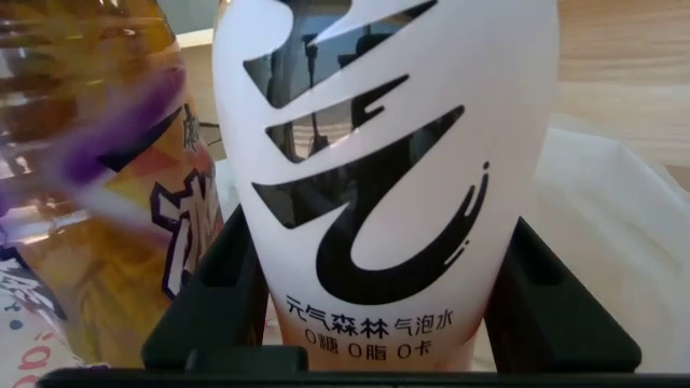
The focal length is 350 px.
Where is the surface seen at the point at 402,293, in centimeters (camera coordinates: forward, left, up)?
(7.1, -1.2, -2.0)

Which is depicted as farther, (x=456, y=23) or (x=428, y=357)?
(x=428, y=357)

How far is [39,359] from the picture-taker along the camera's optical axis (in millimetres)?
133

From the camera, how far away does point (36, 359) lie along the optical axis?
0.133m

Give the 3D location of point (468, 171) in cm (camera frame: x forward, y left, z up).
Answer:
(6.1, -2.2, 0.4)

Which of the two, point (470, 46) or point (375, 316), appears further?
point (375, 316)

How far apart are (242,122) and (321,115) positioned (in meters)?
0.016

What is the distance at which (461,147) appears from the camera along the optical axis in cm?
5.9

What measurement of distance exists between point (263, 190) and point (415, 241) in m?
0.030

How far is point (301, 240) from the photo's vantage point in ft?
0.225

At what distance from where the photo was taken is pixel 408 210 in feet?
0.205

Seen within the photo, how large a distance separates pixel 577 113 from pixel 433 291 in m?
0.324

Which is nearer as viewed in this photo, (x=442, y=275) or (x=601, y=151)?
(x=442, y=275)

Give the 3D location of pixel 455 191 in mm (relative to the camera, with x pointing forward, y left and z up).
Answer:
(62, -20, 1)

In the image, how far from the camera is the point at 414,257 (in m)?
0.067

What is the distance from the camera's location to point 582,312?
70 millimetres

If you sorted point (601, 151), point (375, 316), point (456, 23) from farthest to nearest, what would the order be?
point (601, 151)
point (375, 316)
point (456, 23)

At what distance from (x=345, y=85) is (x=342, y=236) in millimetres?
27

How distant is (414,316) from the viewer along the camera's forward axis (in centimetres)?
7.4

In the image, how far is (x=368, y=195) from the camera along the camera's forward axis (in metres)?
0.061

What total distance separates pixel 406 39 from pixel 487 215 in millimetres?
36

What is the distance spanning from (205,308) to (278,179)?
3.2 cm

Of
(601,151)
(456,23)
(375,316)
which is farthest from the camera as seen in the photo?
(601,151)
